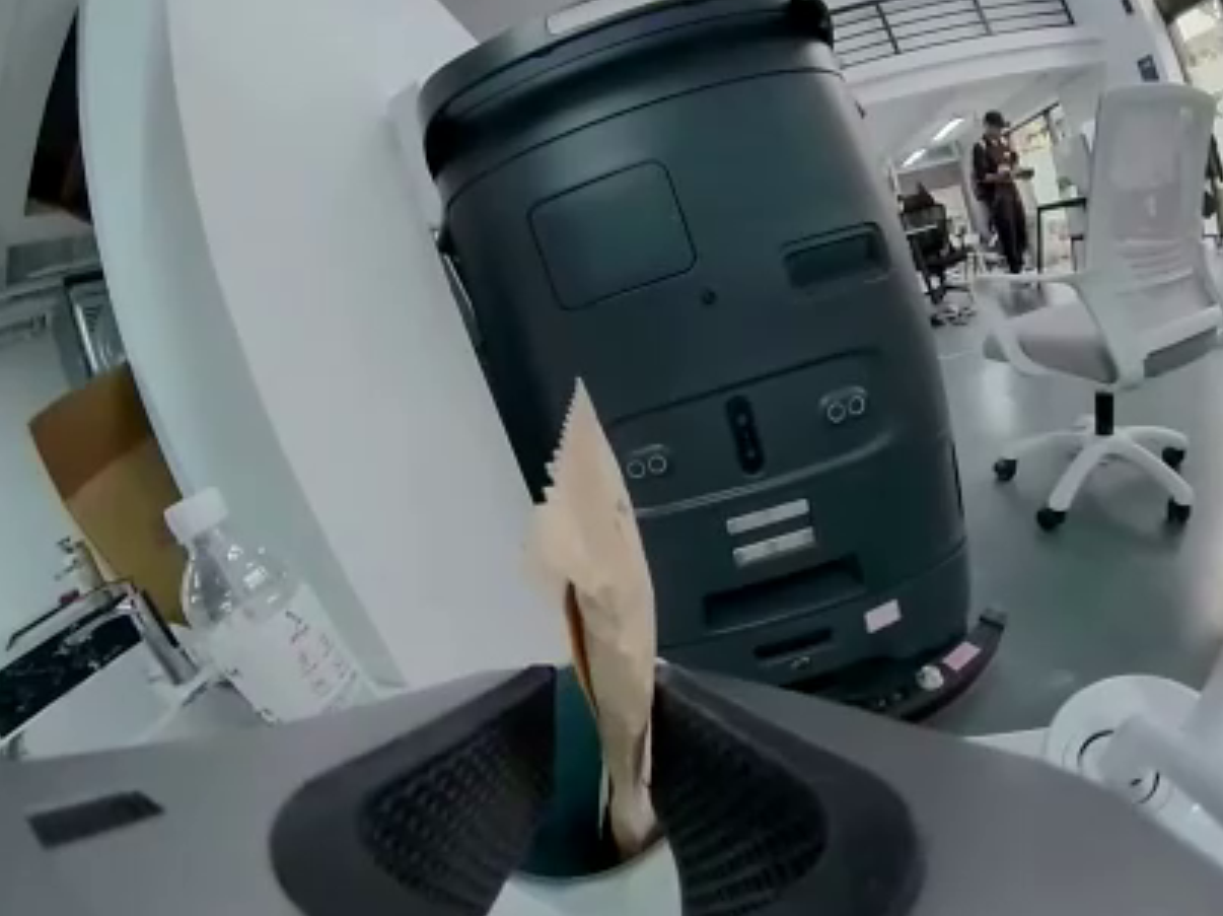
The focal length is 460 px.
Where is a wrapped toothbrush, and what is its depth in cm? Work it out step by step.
Position in the image: (597, 570)
Edges: (566, 628), (651, 606)
Apparent size = √((651 − 566)² + (628 − 606)²) = 88 px
Actual size ≈ 1.9 cm
Depth = focal length × actual size / apparent size = 460 × 1.9 / 88 = 9.9 cm
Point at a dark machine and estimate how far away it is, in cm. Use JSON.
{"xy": [719, 357], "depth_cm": 46.3}
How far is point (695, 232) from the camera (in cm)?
43.1
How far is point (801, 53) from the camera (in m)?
0.381
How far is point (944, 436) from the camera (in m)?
0.491
